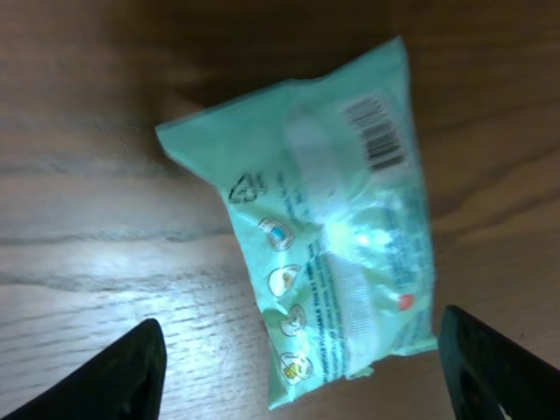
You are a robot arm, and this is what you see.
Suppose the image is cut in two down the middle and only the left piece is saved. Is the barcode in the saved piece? No.
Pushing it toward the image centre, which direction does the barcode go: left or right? Left.
